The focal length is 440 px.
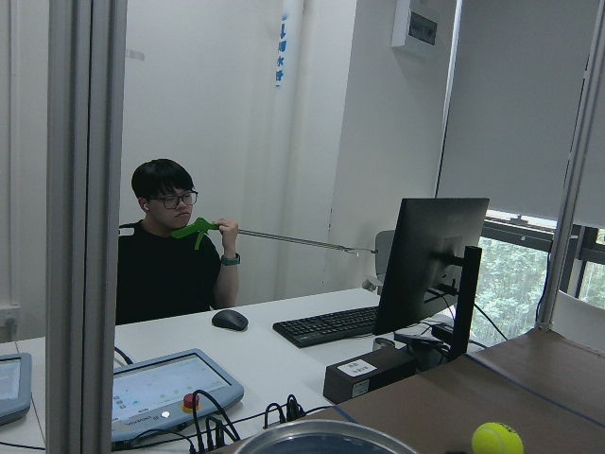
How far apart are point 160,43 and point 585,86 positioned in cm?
186.4

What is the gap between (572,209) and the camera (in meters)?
1.16

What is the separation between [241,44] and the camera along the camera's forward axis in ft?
7.98

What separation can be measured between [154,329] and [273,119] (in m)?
1.65

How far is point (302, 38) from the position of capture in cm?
245.0

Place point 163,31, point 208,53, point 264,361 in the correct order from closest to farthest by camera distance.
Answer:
point 264,361, point 163,31, point 208,53

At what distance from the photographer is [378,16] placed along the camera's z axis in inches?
91.03

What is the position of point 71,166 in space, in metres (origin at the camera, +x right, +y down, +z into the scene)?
(-0.218, -0.059, 0.414)

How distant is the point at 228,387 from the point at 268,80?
204.9 cm

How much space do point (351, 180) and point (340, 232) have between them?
290 mm

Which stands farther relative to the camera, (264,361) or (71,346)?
(264,361)

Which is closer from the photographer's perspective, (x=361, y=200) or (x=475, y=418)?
(x=475, y=418)

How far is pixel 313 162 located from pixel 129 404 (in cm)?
177.5

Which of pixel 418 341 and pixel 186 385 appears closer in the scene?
pixel 186 385

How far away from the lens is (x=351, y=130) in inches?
91.63

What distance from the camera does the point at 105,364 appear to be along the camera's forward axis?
467 mm

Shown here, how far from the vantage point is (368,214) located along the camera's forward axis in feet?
8.29

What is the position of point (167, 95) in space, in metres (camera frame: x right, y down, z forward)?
(-0.688, -0.683, 2.241)

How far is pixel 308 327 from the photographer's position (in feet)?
4.24

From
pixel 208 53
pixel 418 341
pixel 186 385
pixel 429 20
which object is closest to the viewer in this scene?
pixel 186 385

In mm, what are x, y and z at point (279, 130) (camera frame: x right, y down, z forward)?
(-134, -563, 2523)

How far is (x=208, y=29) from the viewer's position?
2.31 m

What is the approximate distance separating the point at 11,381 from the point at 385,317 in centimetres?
76.9
